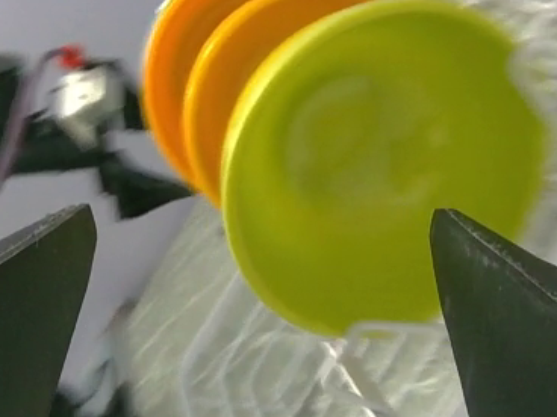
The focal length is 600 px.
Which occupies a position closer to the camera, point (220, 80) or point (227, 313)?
point (220, 80)

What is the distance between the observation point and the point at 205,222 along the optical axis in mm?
947

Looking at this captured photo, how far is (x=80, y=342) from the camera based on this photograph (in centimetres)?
113.4

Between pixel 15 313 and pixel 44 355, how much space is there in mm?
17

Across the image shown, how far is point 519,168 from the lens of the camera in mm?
197

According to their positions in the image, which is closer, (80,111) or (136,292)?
(80,111)

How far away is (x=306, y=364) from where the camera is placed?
596 mm

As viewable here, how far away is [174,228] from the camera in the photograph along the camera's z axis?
108.4 cm

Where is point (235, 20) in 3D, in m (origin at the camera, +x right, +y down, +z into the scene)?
(-0.016, -0.070, 0.216)

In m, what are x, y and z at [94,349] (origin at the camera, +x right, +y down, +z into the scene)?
(-0.344, 0.262, 1.145)

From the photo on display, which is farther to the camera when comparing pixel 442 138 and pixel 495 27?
pixel 442 138

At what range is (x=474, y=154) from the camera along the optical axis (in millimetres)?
205

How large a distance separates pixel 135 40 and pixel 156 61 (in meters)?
0.708

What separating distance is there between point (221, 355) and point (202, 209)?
0.977ft

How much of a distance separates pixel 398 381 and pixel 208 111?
1.116 ft

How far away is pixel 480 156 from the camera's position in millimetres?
204

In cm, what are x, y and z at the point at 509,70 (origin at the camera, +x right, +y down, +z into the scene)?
(7.1, -4.3, 17.9)

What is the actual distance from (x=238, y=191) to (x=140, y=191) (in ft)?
1.466

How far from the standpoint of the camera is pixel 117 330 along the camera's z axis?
108.9 centimetres

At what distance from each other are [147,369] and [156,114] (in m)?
0.710

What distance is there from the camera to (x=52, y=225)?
127 mm

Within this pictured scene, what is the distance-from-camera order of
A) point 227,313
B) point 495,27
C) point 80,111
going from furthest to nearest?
point 227,313 > point 80,111 > point 495,27

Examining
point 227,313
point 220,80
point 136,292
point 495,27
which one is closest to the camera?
point 495,27
